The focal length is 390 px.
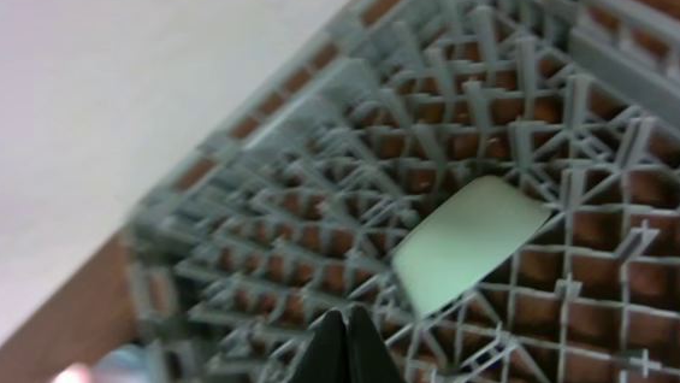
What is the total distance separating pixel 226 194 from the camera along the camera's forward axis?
495 millimetres

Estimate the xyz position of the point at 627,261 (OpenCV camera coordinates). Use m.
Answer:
(0.221, 0.054, 0.297)

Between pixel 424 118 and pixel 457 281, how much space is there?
0.22 m

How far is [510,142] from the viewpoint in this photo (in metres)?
0.37

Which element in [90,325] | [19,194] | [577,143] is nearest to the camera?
[577,143]

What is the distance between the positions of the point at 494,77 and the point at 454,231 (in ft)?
0.70

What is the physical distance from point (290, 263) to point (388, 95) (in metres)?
0.22

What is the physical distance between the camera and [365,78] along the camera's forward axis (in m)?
0.46

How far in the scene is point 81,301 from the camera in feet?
1.93

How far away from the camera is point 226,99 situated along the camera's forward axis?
550mm

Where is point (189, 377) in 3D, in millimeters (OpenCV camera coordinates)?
(-143, 177, 365)

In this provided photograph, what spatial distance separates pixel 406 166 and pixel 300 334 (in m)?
0.20

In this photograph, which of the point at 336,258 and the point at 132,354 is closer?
the point at 336,258

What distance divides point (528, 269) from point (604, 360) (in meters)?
0.08

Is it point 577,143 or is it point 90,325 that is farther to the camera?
point 90,325

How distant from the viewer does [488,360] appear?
311 mm

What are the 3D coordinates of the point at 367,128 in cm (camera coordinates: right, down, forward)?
(3.1, -7.0, 43.8)

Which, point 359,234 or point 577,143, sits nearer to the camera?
point 577,143

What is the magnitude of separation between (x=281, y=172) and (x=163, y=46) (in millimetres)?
202

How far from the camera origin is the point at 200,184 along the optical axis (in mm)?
466

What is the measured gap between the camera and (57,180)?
0.50m

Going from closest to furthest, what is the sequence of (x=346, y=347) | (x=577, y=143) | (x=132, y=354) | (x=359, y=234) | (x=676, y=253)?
(x=346, y=347), (x=676, y=253), (x=577, y=143), (x=359, y=234), (x=132, y=354)

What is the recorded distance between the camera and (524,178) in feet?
1.13
